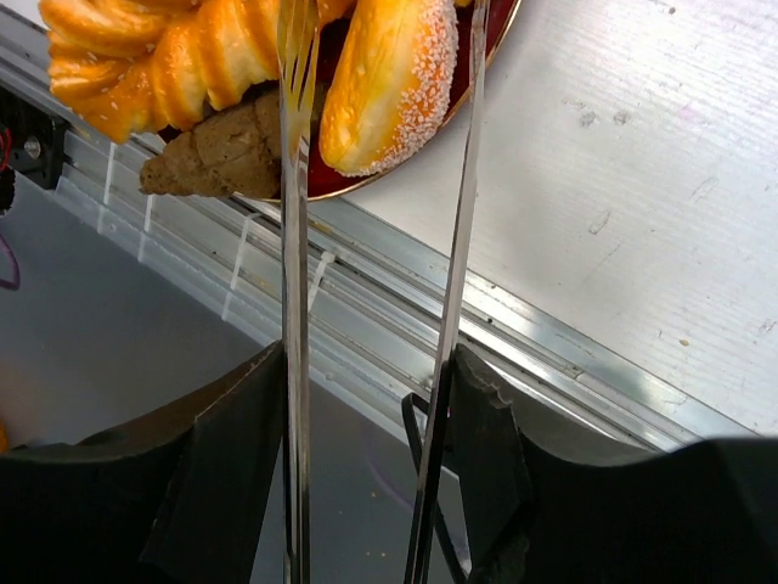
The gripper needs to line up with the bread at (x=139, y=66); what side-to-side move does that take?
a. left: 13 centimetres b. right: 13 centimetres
a
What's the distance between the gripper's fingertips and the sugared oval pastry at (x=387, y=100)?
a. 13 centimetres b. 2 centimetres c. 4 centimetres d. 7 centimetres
a
